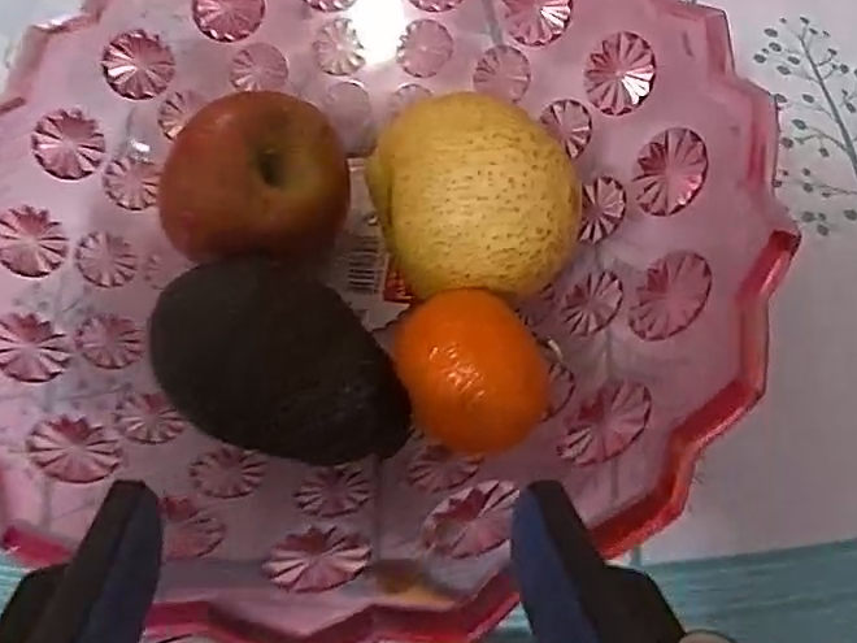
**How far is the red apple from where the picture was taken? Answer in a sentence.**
From where the picture was taken, the red apple is about 25 cm away.

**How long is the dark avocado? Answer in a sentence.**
The longest measurement of the dark avocado is around 8 cm.

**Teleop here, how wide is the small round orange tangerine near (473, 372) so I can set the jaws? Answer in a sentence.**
The small round orange tangerine near (473, 372) is approximately 4 cm in width.

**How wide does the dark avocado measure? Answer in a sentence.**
Edge to edge, the dark avocado spans 5 cm.

